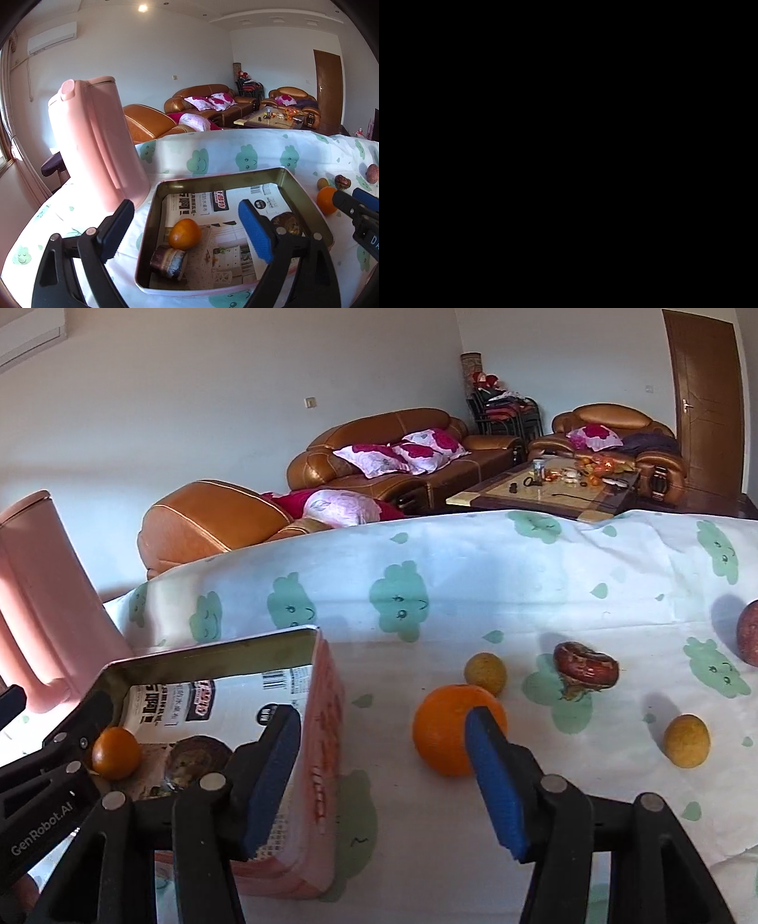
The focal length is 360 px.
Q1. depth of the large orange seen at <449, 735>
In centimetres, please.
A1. 15.4

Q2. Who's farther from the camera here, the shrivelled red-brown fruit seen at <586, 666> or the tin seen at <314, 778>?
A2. shrivelled red-brown fruit

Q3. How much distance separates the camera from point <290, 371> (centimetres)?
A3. 222.5

